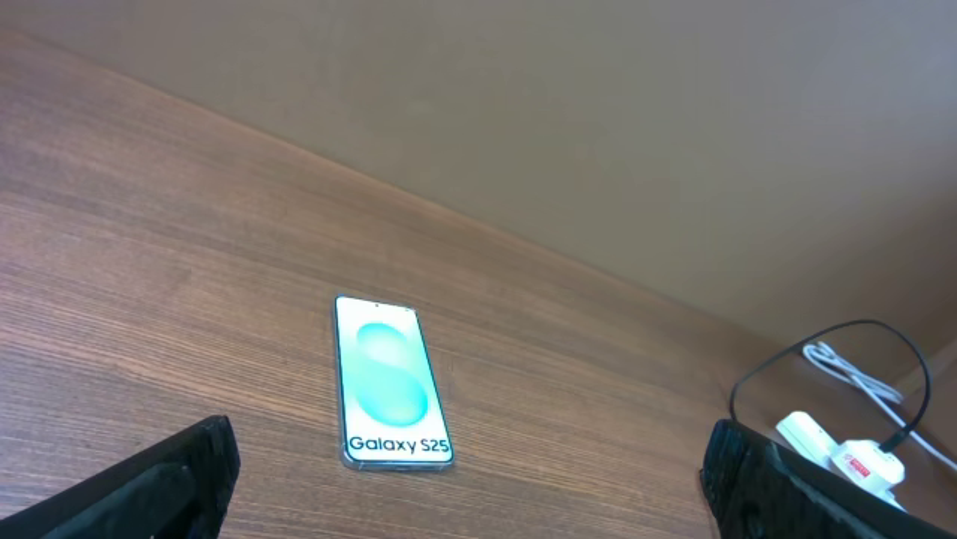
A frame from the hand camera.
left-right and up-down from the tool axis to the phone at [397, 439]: left 5.0 cm; down 15.1 cm
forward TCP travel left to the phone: 15.0 cm
